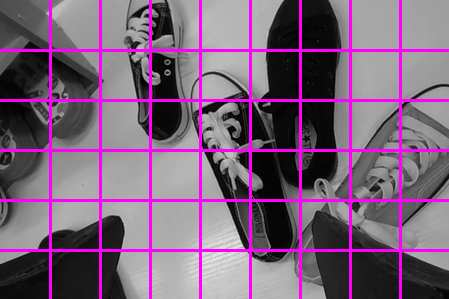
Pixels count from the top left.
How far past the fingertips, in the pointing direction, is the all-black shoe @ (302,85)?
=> ~0.206 m
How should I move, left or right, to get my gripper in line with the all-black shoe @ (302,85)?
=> right
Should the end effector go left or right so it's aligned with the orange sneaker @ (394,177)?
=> right
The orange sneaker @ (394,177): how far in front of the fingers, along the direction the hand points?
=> ~0.113 m
